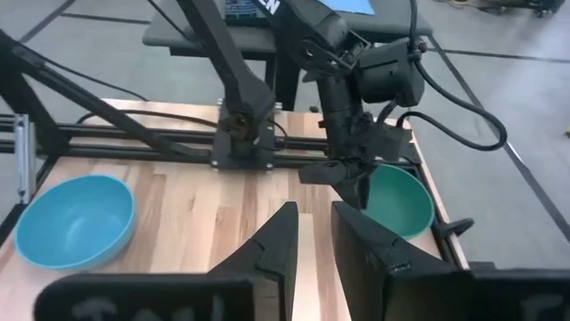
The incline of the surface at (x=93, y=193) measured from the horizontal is 56 degrees.
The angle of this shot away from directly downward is 40 degrees.
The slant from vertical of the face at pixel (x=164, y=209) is 90 degrees.
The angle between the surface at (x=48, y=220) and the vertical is 29 degrees.
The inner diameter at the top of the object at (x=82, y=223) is 0.139 metres.
